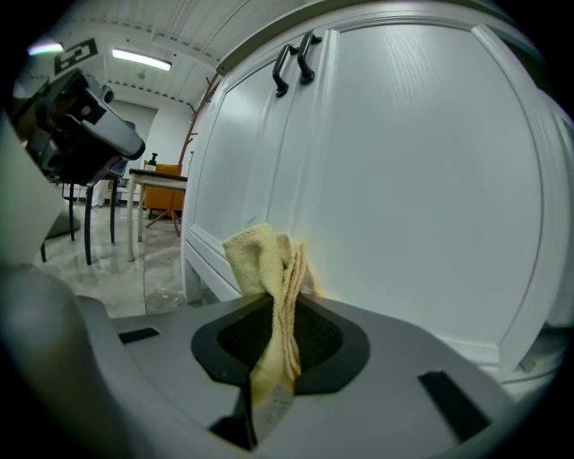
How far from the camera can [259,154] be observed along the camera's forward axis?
0.492ft

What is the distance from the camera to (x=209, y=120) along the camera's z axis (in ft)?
0.888

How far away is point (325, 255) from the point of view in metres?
0.104

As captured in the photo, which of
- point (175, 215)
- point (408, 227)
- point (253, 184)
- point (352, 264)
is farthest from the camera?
point (175, 215)

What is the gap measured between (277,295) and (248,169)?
14.7cm

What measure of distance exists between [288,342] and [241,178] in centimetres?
18.9

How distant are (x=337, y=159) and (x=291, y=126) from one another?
2.67 inches

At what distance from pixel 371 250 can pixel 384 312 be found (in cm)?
4.8

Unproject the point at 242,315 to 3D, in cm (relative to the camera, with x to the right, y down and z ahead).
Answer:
(-2.5, 4.8, 6.5)

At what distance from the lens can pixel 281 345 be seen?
0.091 metres

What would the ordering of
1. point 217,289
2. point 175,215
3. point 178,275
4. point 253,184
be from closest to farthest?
point 253,184
point 217,289
point 178,275
point 175,215

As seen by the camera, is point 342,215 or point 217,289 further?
point 217,289

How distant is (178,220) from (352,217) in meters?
1.677

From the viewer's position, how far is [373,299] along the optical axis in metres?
0.082

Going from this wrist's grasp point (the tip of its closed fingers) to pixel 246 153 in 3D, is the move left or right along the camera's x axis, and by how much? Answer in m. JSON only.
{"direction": "left", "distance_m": 0.050}

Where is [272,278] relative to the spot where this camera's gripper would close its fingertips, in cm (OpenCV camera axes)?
(-0.5, -1.4, -0.7)

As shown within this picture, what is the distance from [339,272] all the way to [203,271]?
242mm

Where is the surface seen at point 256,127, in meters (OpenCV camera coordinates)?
(-0.044, -0.137, 0.158)

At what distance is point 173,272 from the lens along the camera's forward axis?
474 mm

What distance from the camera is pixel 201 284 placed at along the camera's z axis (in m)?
0.361

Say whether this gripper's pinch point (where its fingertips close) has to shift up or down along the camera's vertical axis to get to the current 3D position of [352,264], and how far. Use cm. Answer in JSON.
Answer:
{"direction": "up", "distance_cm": 2.6}

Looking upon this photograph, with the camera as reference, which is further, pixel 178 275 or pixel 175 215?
pixel 175 215

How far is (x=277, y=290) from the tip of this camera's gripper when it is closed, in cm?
1.1

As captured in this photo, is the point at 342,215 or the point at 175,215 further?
the point at 175,215

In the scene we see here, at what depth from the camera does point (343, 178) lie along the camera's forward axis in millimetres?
96

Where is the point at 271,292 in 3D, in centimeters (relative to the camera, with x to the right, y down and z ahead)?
(-1.3, 5.0, 9.7)

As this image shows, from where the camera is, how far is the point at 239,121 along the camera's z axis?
18.6cm
